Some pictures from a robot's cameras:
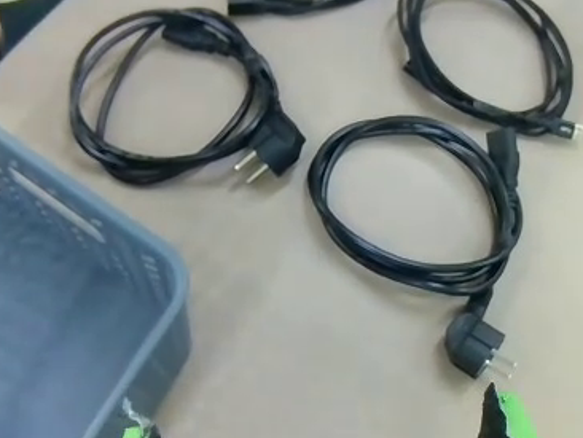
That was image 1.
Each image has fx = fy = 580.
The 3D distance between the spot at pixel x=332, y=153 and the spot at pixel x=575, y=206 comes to 8.0 inches.
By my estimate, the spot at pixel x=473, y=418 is 14.3 inches from the camera.
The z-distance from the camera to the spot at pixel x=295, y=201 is 16.5 inches.
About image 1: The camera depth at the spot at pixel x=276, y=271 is 15.7 inches.
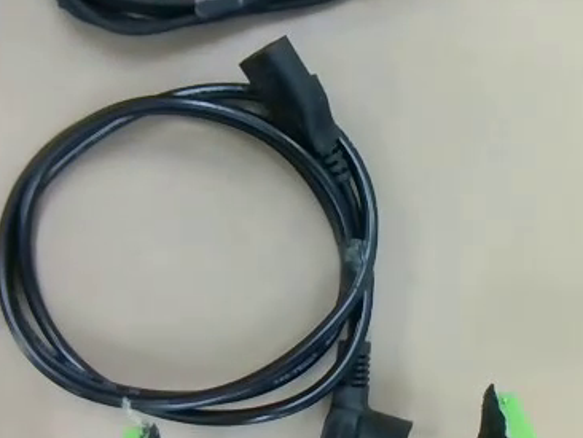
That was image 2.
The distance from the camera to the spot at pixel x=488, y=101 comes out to 9.5 inches.
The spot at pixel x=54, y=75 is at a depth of 9.4 inches.
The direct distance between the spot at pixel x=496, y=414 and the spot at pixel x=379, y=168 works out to 5.2 inches.
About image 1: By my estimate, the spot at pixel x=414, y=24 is 18.3 inches from the camera.
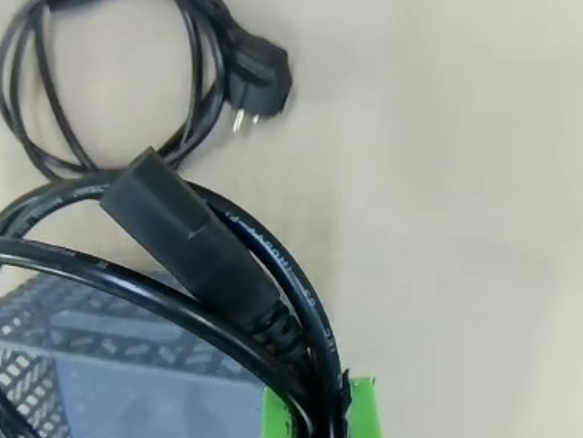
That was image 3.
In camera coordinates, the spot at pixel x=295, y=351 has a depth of 5.3 inches.
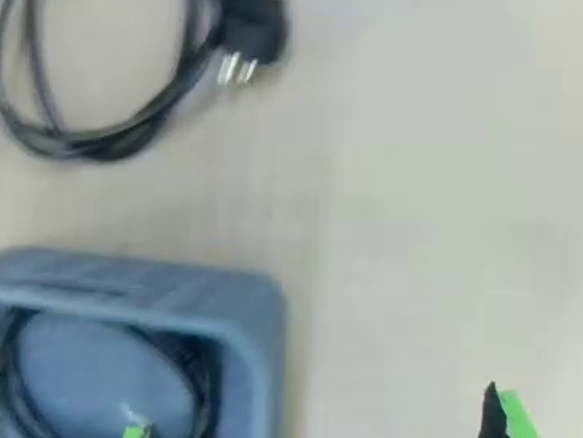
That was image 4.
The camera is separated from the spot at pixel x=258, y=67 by 12.7 inches.
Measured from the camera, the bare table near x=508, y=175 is 12.3 inches away.
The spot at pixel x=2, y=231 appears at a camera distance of 14.2 inches.
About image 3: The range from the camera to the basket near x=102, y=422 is 17.9 inches.
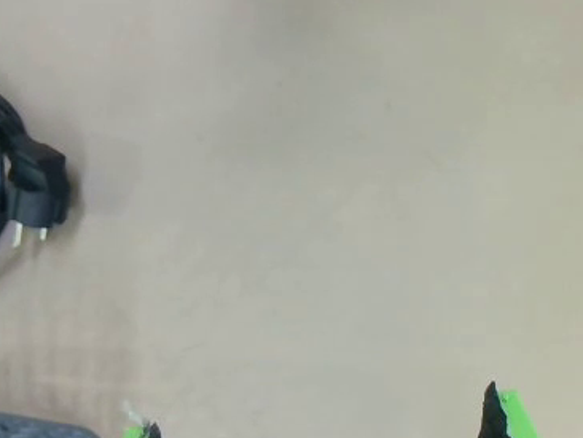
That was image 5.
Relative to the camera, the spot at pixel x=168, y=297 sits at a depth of 12.0 inches.
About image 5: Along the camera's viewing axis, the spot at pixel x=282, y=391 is 11.9 inches out.
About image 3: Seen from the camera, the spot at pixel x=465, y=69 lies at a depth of 12.6 inches.
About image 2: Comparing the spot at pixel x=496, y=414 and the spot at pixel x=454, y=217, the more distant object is the spot at pixel x=454, y=217.
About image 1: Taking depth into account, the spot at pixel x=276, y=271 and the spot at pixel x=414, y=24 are 9.4 inches apart.
